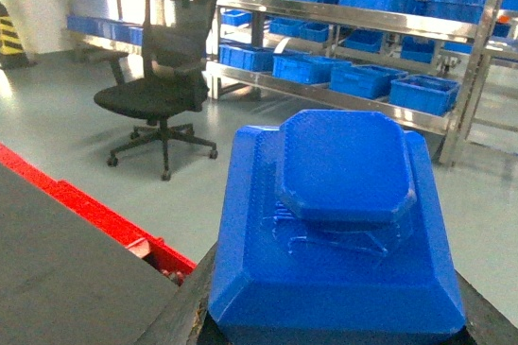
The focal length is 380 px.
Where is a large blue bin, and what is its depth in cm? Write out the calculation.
Pixel: (333, 240)
Opposite edges: (219, 238), (448, 246)
Apparent size = sqrt((448 - 219)^2 + (246 - 238)^2) = 229 px
Physical size ≈ 4.2 cm
Depth = focal length * physical size / apparent size = 380 * 4.2 / 229 = 7.0 cm
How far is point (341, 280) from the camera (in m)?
0.063
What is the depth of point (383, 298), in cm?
6.4
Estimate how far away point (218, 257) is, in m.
0.069
